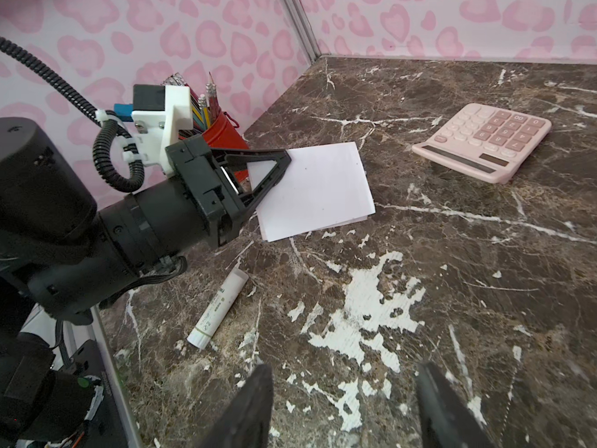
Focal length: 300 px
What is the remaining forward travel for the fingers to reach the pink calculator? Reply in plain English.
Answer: Only counting the approach direction, the pink calculator is forward of the fingertip plane by 30.7 centimetres.
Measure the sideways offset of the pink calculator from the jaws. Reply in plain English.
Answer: To be in line with the pink calculator, the fingertips should slide 19.3 centimetres to the right.
